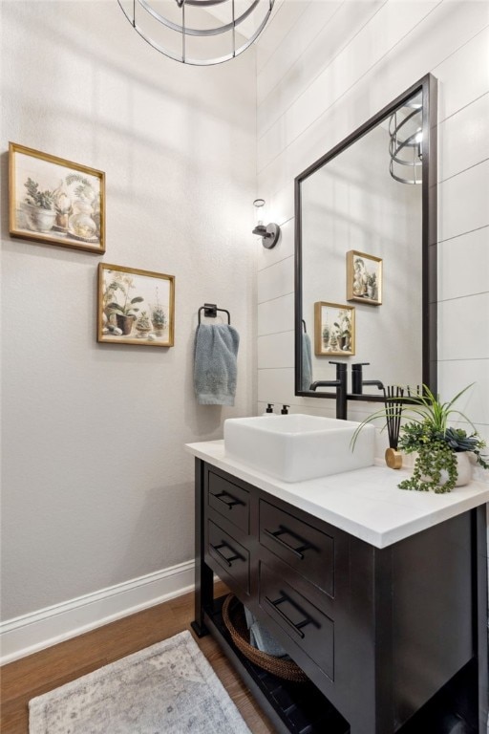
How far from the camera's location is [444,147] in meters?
1.12

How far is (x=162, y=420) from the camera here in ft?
5.75

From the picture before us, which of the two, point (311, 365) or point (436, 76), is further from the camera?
point (311, 365)

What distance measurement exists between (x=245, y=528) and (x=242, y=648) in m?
0.48

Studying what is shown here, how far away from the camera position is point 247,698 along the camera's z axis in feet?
3.88

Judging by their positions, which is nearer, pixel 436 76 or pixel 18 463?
pixel 436 76

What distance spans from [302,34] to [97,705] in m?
2.97

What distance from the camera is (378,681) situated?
0.71 m

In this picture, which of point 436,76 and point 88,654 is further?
point 88,654

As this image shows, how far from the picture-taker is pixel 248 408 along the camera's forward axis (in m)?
2.08

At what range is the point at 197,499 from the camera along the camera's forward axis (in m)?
1.52

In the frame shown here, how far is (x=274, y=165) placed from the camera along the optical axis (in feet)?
6.40

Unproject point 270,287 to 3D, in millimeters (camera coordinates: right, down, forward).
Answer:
(150, -455, 1972)

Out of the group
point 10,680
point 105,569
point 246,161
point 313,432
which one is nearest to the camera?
point 313,432

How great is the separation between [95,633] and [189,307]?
5.11ft

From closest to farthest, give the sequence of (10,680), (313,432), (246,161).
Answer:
(313,432)
(10,680)
(246,161)

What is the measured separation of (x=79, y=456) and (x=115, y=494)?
253mm

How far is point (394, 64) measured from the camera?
127cm

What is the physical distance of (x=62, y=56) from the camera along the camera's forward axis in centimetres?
150

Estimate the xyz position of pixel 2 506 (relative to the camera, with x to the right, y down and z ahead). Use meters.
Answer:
(-0.95, 0.55, 1.36)

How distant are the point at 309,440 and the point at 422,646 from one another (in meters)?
0.54

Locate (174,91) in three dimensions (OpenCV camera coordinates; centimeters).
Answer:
(-36, -143, 180)

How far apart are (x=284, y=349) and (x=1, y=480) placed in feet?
4.53
